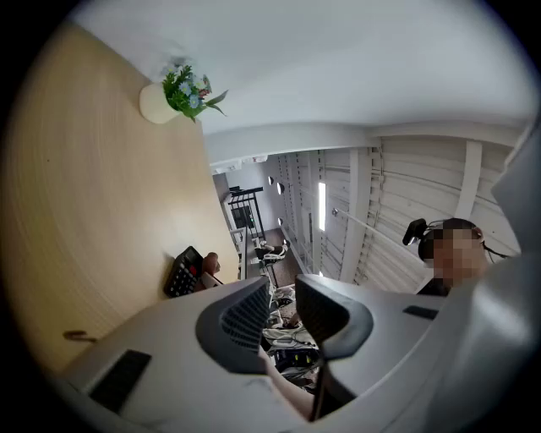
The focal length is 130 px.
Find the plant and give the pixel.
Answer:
[173, 97]

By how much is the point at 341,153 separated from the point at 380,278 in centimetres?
272.3

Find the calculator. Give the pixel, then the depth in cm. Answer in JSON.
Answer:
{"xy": [182, 273], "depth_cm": 25.3}

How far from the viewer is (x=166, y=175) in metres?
0.30

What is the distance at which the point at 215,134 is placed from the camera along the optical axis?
1.03 meters

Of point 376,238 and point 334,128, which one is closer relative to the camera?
point 334,128

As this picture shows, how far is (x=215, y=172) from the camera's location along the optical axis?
2.01 metres

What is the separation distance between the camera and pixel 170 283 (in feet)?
0.70

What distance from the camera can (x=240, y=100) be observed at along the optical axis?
506mm

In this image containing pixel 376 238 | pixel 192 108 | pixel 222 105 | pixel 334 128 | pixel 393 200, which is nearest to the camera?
pixel 192 108

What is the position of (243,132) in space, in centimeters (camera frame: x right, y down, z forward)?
(-35.2, -78.2, 108.9)

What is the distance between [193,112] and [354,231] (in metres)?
2.69

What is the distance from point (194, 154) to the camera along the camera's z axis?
0.52 m

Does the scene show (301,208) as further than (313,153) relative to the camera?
Yes

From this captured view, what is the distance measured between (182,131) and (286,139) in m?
1.02

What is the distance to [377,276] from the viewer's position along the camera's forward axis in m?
2.07

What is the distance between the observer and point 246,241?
1.62m

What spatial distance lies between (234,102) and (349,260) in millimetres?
3186

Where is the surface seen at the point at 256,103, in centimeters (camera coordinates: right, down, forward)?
(-13.3, -61.6, 58.0)
